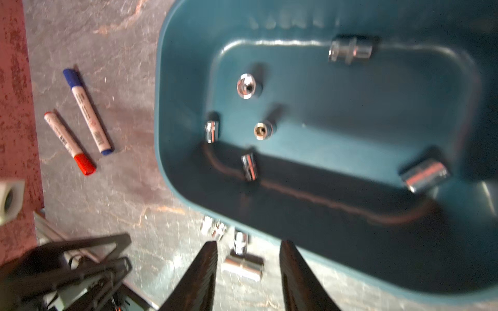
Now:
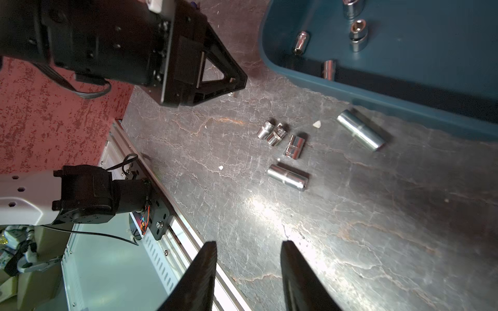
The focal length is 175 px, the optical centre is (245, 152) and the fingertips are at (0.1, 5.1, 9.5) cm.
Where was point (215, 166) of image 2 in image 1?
[172, 257]
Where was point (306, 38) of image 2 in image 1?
[216, 127]
